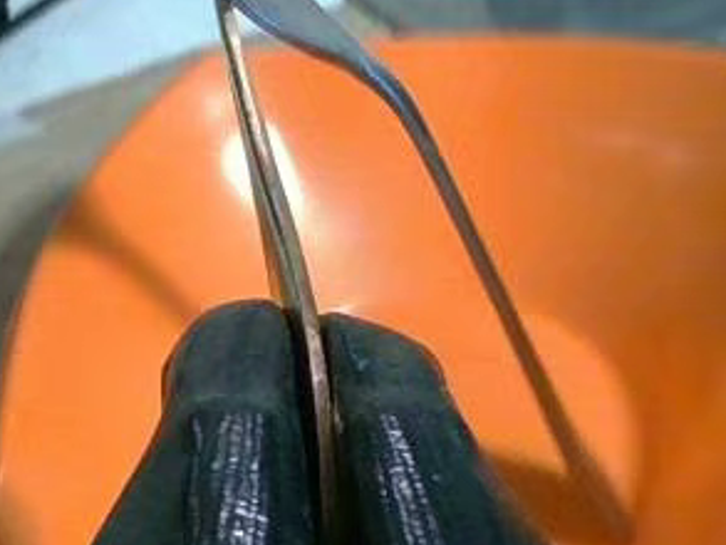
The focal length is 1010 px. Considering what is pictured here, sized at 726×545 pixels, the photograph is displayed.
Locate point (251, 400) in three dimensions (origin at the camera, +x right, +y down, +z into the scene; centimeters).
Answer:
(-0.9, 1.0, 7.7)

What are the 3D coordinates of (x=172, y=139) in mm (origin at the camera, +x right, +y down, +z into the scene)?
(-51, -35, 263)

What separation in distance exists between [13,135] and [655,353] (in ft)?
0.797

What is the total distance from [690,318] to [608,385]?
26 millimetres

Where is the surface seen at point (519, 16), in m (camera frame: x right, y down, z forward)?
(0.072, -0.121, 0.490)

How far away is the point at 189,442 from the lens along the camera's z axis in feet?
0.234

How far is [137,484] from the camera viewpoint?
0.233 ft

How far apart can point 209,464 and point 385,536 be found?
1.3 cm

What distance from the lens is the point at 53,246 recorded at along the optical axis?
0.232m

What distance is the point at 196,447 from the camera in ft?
0.230

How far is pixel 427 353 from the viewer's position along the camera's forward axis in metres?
0.094

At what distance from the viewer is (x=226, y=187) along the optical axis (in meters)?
0.269

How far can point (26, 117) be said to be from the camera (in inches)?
14.89

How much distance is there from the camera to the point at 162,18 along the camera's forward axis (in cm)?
43.0

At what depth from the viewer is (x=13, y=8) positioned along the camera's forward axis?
0.433 m
